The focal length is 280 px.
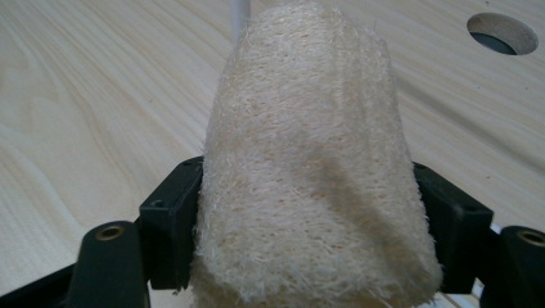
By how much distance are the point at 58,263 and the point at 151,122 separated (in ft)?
0.27

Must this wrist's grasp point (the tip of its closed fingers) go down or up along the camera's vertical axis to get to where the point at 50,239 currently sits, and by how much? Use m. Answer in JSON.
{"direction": "down", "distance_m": 0.033}

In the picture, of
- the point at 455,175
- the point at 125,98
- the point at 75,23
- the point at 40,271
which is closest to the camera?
the point at 40,271

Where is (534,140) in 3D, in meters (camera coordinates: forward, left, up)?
(0.161, -0.152, 0.008)

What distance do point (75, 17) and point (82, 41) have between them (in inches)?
1.24

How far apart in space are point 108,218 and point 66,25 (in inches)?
6.36

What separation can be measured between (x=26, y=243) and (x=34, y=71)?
11.6 centimetres

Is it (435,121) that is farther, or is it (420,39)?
(420,39)

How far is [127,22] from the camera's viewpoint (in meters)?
0.21

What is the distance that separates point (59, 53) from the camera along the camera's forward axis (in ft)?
0.62

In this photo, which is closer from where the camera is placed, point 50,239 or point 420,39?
point 50,239

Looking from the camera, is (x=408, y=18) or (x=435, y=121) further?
(x=408, y=18)

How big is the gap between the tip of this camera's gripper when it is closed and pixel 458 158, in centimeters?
10.4

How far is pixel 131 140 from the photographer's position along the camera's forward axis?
0.508ft

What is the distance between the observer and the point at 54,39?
0.641ft

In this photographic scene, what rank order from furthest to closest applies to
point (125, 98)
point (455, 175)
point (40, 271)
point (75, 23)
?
1. point (75, 23)
2. point (125, 98)
3. point (455, 175)
4. point (40, 271)

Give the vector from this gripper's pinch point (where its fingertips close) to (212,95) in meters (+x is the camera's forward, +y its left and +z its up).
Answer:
(0.060, 0.045, 0.042)

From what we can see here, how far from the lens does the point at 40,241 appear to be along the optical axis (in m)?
0.13

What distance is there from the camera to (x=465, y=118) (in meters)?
0.17

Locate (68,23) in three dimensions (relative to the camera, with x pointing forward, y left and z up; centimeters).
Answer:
(20.4, 15.0, 9.6)

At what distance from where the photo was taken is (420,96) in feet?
0.58

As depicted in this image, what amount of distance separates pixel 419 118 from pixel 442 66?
5.4cm

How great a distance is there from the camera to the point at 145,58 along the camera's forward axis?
0.615ft

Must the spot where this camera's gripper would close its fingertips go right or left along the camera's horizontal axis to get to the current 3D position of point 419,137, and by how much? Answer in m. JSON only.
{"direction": "right", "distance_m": 0.076}

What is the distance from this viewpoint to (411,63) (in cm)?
19.2

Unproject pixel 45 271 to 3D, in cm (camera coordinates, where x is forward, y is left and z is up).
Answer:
(12.1, 9.9, -5.1)

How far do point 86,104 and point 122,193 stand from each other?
67 millimetres
